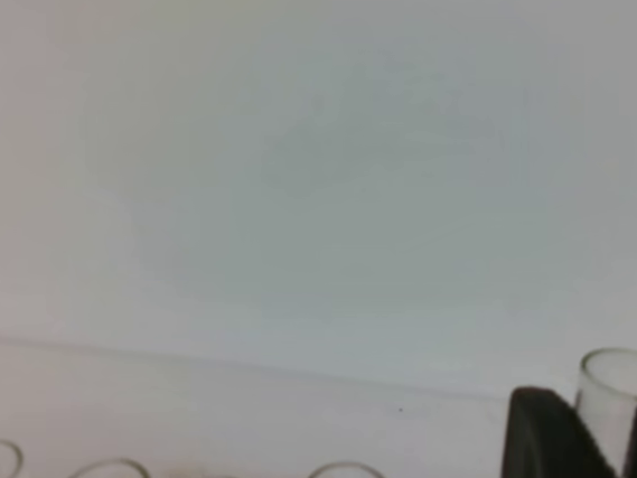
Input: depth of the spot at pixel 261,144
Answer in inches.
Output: 12.9 in
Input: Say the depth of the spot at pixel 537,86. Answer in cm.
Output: 29.6 cm
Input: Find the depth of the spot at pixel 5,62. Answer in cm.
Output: 33.5 cm
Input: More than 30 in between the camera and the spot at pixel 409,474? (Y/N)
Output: N
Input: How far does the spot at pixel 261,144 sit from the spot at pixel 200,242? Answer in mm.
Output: 64 mm
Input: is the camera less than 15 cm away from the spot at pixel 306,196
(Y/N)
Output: N
